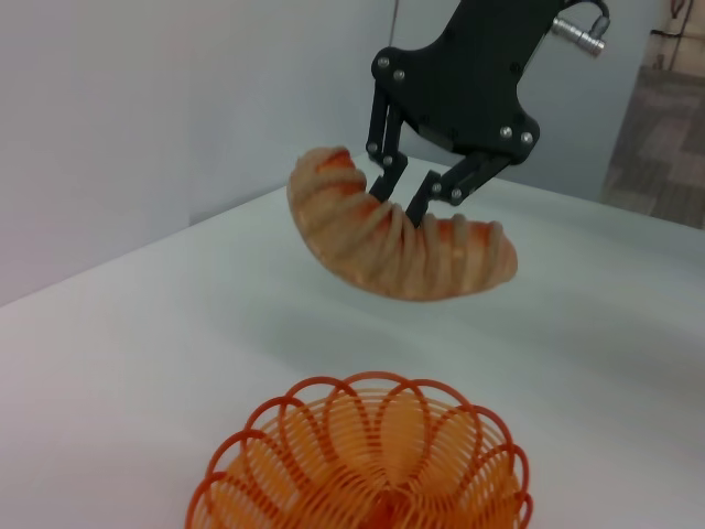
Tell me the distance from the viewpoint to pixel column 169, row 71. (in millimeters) 518 millimeters from the camera.
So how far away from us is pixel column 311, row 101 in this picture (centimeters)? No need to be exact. Roughly 71 centimeters.
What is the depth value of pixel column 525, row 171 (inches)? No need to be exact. Depth: 35 inches.
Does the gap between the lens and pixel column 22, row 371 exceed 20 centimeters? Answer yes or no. Yes.
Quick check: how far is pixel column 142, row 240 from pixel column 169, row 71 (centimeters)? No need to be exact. Close to 14 centimeters.
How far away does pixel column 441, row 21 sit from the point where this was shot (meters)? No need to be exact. Maybe 0.83 meters.
